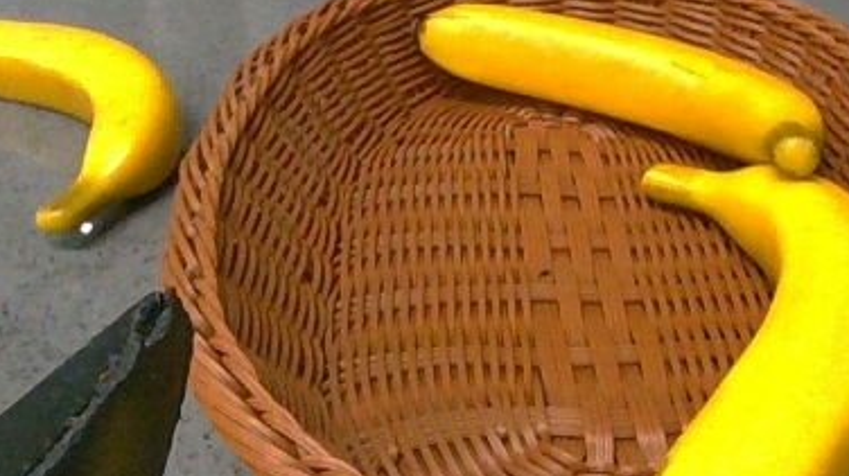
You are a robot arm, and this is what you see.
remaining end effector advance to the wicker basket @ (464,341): 5.6 in
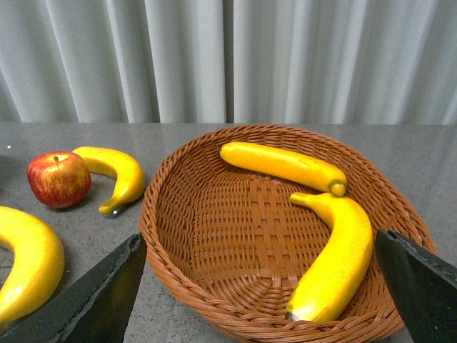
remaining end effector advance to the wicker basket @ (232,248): 5.6 in
